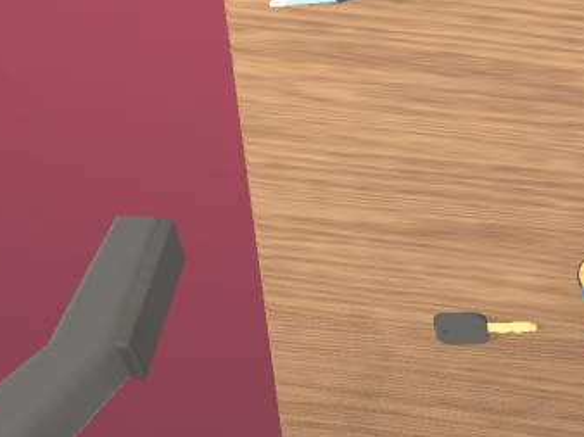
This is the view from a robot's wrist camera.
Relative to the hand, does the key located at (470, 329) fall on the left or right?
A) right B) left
A
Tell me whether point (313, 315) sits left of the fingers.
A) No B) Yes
B
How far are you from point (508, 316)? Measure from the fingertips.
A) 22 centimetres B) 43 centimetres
A
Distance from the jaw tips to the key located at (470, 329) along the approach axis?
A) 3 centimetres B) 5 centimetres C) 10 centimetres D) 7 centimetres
C
